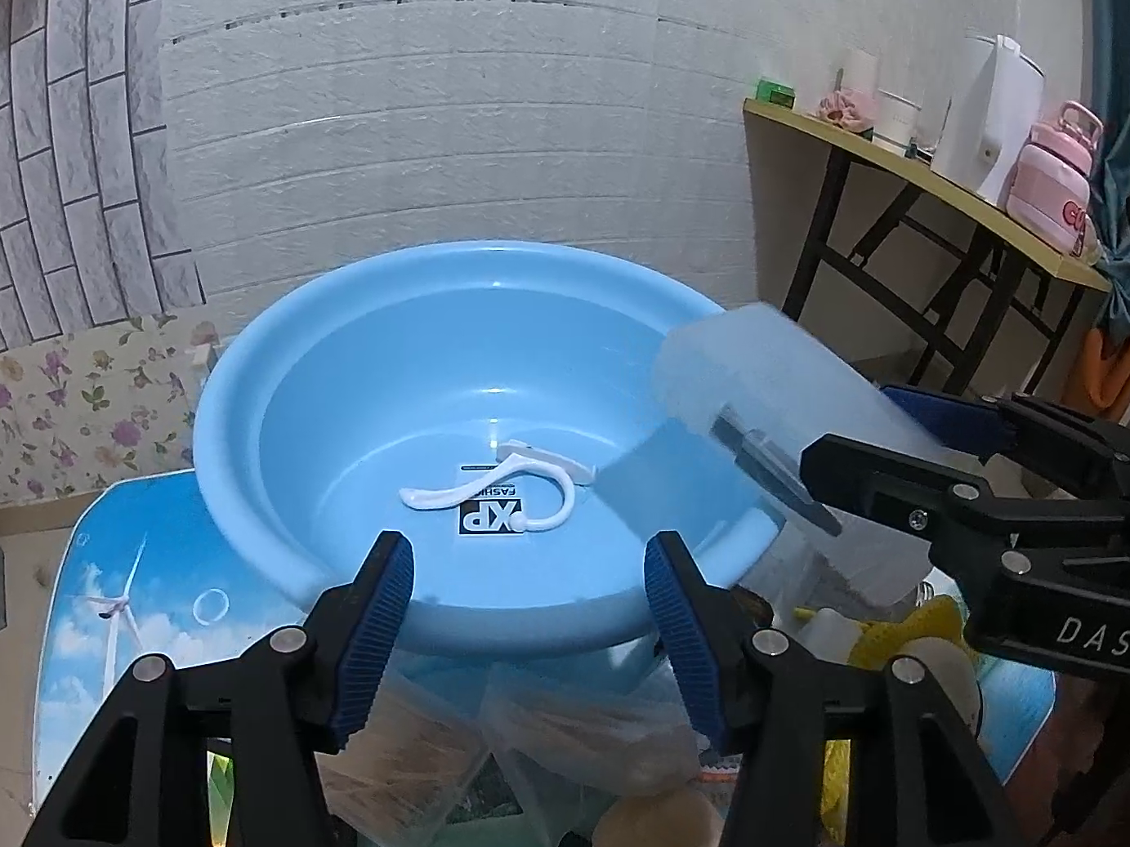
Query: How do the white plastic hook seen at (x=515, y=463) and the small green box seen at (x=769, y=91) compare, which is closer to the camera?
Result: the white plastic hook
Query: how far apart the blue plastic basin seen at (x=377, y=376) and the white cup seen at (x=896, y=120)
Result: approximately 28.3 inches
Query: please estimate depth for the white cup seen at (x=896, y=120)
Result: approximately 17.8 inches
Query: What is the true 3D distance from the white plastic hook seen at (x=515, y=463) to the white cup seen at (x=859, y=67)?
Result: approximately 37.4 inches
